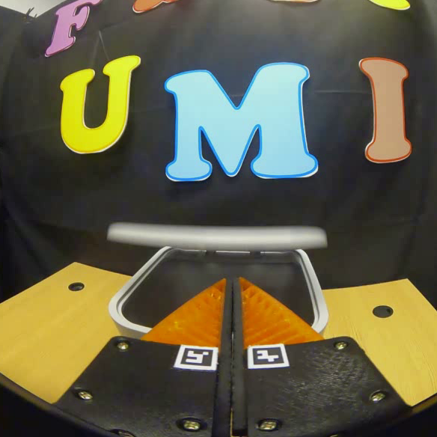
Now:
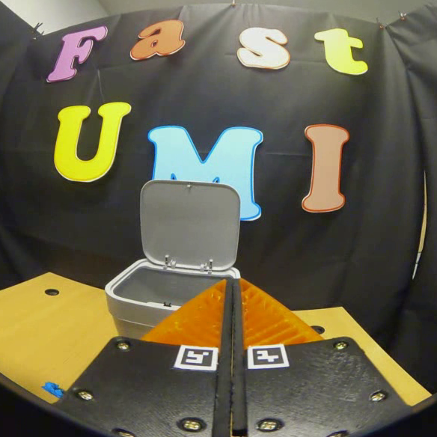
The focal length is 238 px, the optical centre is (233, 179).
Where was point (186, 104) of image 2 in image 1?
[207, 46]
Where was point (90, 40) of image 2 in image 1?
[86, 7]
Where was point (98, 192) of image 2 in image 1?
[116, 163]
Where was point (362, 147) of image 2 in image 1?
[422, 88]
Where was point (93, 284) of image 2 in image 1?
[124, 272]
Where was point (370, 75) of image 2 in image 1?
[413, 11]
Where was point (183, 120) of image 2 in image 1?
[206, 64]
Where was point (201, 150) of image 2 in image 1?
[233, 93]
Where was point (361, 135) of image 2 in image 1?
[418, 73]
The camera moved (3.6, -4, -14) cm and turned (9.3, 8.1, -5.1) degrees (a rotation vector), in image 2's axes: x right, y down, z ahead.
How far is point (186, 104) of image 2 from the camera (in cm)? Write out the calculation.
In image 1: (207, 46)
Lens distortion: too large to triangulate
Depth by eye ~ 69.6 cm
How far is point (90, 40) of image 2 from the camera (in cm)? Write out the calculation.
In image 1: (86, 7)
Lens distortion: too large to triangulate
Depth by eye ~ 72.5 cm
